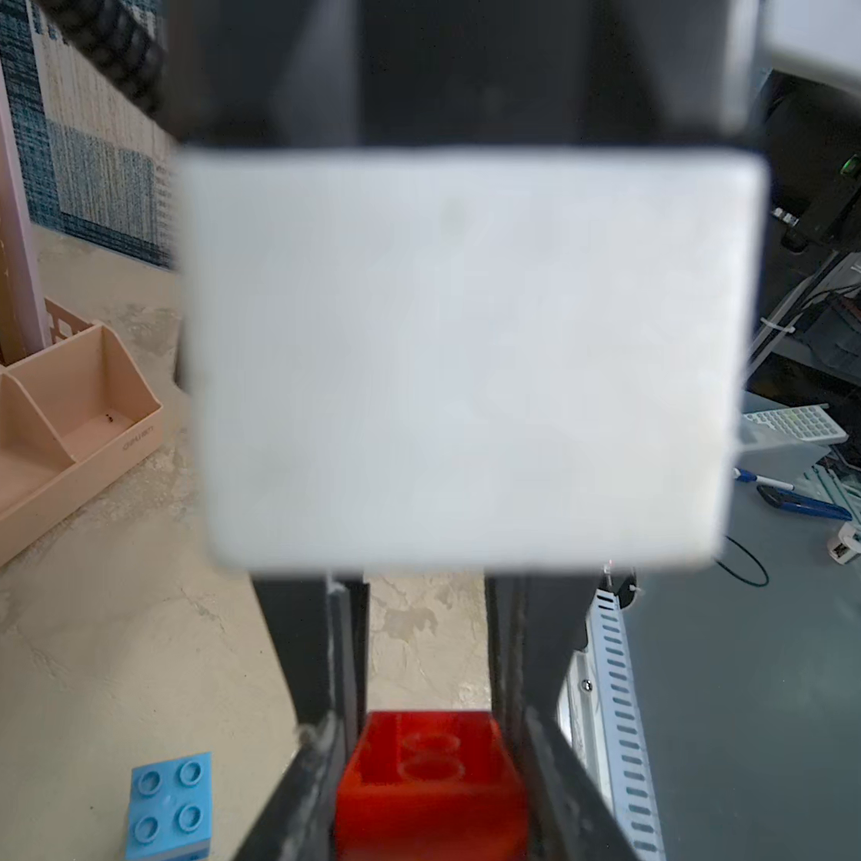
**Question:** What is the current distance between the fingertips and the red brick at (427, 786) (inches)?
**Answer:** 0.4in

